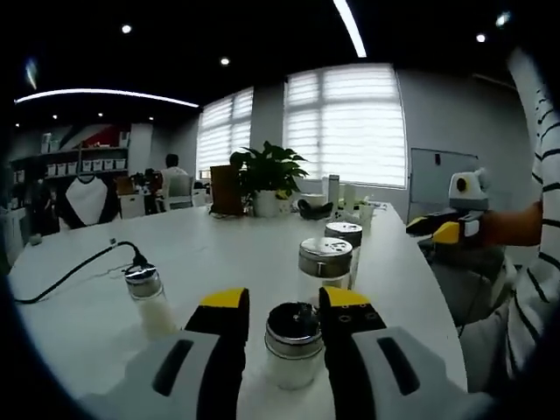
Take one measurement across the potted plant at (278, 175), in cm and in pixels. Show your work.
Actual span ≈ 29.6 cm
Endpoints: (241, 188), (299, 168)
Apparent span = √((299 - 241)² + (188 - 168)²) = 61 px
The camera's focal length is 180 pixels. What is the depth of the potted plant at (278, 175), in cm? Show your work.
Distance = focal length · actual span / apparent span = 180 · 29.6 / 61 = 87.3 cm
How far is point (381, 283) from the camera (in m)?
0.290
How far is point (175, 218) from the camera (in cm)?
77.2
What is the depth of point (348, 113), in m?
2.103
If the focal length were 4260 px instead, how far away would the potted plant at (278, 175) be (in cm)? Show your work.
Distance = focal length · actual span / apparent span = 4260 · 29.6 / 61 = 2067.1 cm
